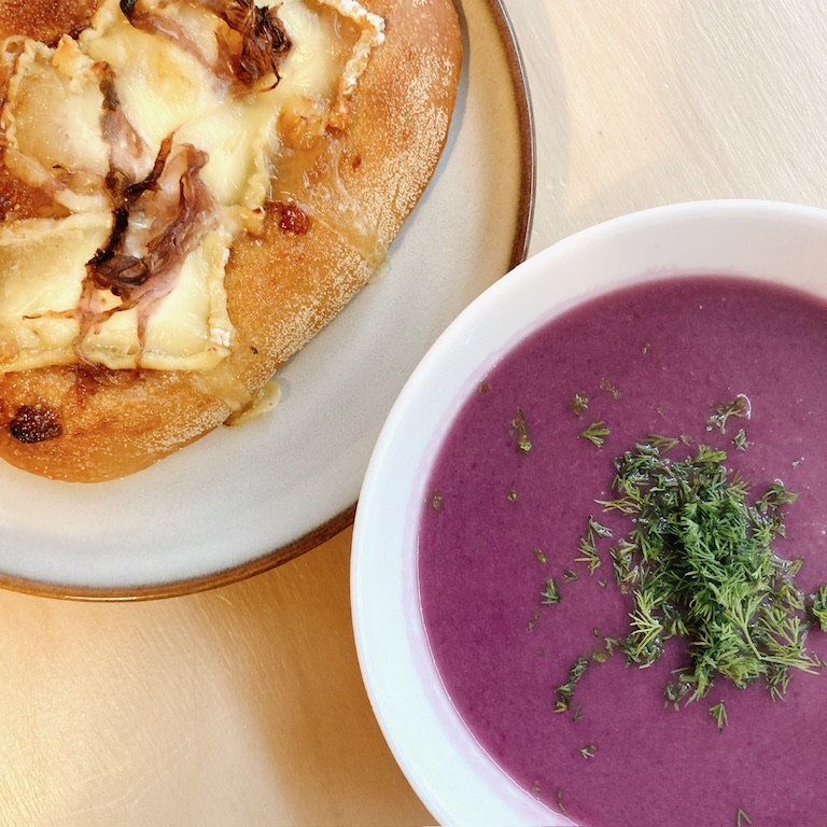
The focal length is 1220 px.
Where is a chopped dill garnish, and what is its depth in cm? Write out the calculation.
Location: (705, 571)
Opposite edges: (645, 442), (774, 696)
Apparent span = √((774 - 645)² + (696 - 442)²) = 285 px
Physical span ≈ 6.6 cm
Depth = focal length × physical span / apparent span = 1220 × 6.6 / 285 = 28.3 cm
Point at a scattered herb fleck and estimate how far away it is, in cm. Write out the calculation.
Location: (570, 685)
Opposite edges: (557, 711), (584, 658)
Apparent span = √((584 - 557)² + (711 - 658)²) = 59 px
Physical span ≈ 1.4 cm
Depth = focal length × physical span / apparent span = 1220 × 1.4 / 59 = 28.9 cm
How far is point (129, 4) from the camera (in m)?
0.29
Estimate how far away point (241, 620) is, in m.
0.34
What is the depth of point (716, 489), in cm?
28.1
